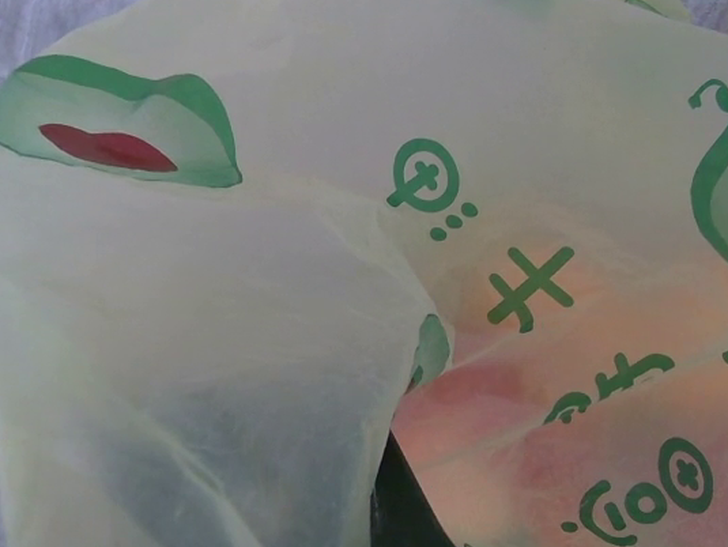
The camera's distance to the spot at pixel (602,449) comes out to 21.4 cm.
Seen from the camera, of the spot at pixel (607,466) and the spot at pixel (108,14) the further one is the spot at pixel (108,14).
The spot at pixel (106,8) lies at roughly 51.1 cm from the camera.
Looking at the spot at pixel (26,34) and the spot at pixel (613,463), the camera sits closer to the spot at pixel (613,463).
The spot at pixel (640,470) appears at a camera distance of 21.1 cm.
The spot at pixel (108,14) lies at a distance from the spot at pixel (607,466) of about 56.8 cm.
